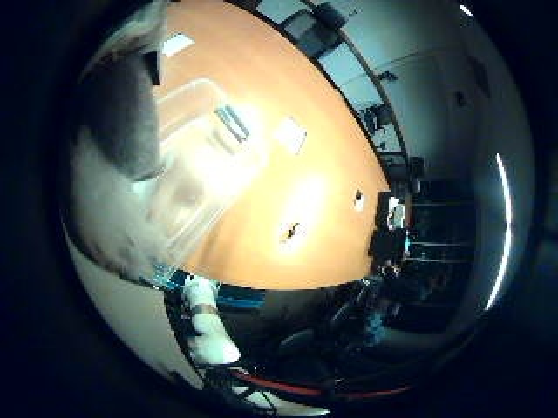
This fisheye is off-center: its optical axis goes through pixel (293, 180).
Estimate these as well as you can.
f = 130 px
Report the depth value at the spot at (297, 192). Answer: I'd estimate 618 mm.
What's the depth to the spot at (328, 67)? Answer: 2080 mm from the camera.
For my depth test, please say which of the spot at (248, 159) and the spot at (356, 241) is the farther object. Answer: It's the spot at (356, 241).
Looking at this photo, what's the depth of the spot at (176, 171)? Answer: The camera is 322 mm from the spot at (176, 171).
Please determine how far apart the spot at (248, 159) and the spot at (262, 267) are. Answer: About 445 mm.
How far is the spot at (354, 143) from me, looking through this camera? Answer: Looks like 1047 mm.
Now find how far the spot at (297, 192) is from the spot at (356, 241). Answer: 781 mm
